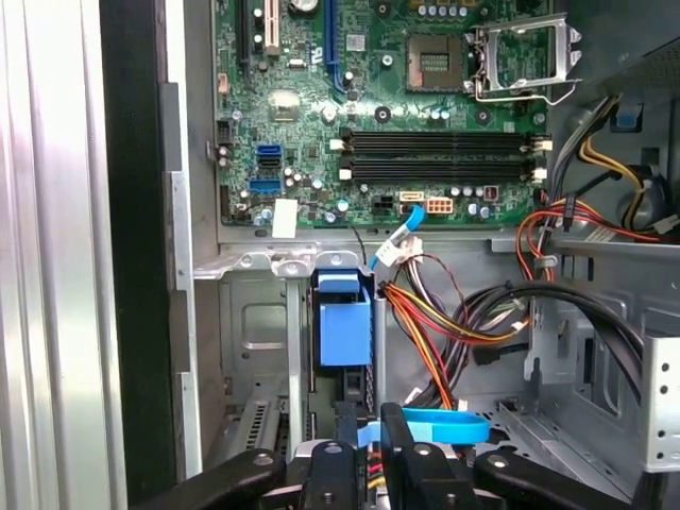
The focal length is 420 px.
1. How far off is the spot at pixel (540, 175) from whoever took this picture?
A. 30.0 centimetres
B. 14.9 centimetres
C. 7.4 centimetres
D. 3.7 centimetres
A.
2. Relative to the camera, is the spot at pixel (213, 86) nearer than the spot at pixel (125, 190)?
A. No
B. Yes
A.
3. The spot at pixel (77, 451) or the spot at pixel (575, 308): which one is nearer the camera?
A. the spot at pixel (575, 308)
B. the spot at pixel (77, 451)
A.
4. Give me the depth of the spot at pixel (26, 260).
A. 7.1 centimetres
B. 31.6 centimetres
C. 19.2 centimetres
D. 11.7 centimetres
B.
5. What depth would a depth sensor at the camera report for the spot at pixel (564, 328)?
A. 96.5 centimetres
B. 28.8 centimetres
C. 52.7 centimetres
B.
6. Find the real distance, not the image one, between the spot at pixel (540, 175) and the spot at pixel (125, 190).
A. 26.9 centimetres
B. 14.6 centimetres
A.
